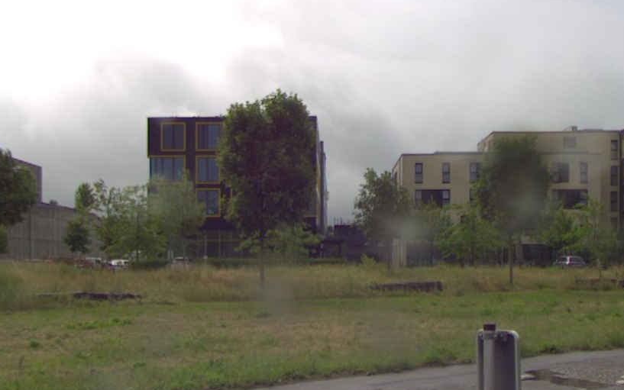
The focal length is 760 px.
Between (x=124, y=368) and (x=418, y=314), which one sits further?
(x=418, y=314)

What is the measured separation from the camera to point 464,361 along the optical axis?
9.77m

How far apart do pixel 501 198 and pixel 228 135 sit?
1208 cm

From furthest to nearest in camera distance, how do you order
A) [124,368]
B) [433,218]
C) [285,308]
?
[433,218] → [285,308] → [124,368]

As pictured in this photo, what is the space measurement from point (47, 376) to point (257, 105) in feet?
60.4

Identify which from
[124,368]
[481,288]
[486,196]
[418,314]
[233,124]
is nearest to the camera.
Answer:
[124,368]

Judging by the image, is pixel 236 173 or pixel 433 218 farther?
pixel 433 218

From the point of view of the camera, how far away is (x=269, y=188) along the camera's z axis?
86.3ft

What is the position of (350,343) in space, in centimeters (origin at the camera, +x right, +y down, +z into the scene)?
(57, 218, 1136)

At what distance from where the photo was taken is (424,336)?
11621 mm

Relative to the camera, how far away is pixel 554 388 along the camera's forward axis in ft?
25.9

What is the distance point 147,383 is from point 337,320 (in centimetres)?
855

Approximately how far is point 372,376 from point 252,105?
1824 centimetres

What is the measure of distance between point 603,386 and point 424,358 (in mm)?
2358

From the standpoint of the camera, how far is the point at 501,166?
31.8 metres

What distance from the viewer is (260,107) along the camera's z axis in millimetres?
27537

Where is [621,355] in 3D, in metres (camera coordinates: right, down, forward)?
(4.28, 2.14, 10.44)

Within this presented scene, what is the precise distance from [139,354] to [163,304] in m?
10.6

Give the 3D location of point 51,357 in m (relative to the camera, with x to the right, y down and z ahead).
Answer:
(-3.53, 2.12, 10.05)

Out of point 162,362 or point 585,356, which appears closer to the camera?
point 162,362

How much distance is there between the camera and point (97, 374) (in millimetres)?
8078

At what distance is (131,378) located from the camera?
798 centimetres

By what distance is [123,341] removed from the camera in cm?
1198
